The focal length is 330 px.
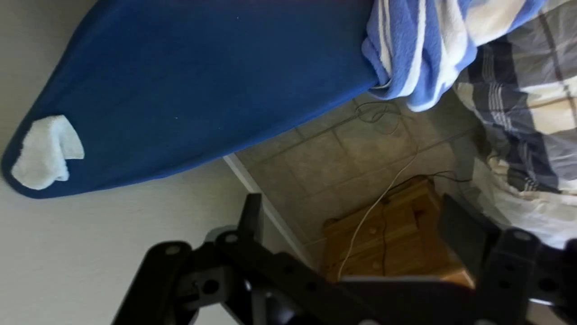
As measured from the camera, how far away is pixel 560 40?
0.700m

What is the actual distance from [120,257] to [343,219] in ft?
3.973

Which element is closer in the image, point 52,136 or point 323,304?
point 323,304

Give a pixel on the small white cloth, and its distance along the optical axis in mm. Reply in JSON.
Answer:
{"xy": [45, 151], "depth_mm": 694}

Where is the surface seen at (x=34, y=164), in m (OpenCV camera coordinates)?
(-0.554, 0.000, 0.715)

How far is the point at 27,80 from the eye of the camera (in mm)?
946

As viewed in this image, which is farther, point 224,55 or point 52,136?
point 52,136

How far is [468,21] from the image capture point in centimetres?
49.9

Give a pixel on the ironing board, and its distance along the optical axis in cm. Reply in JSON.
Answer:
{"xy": [211, 86], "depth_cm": 61.6}

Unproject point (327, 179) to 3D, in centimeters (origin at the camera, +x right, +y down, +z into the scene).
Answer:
(20.8, 8.7, 183.5)

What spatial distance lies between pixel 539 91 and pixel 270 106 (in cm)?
66.0

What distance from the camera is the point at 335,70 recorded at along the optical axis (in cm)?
56.8

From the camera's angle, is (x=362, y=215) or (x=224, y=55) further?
(x=362, y=215)

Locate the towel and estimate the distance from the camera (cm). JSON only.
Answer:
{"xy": [428, 43], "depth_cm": 52.3}

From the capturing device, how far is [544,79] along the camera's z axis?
760 mm

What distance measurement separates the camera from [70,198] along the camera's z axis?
3.002ft

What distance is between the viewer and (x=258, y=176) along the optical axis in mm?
1876

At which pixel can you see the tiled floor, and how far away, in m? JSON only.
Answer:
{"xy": [328, 167], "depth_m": 1.793}

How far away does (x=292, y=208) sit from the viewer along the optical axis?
1.967 meters

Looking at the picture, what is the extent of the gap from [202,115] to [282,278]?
0.598 m

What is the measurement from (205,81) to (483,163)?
1049 mm
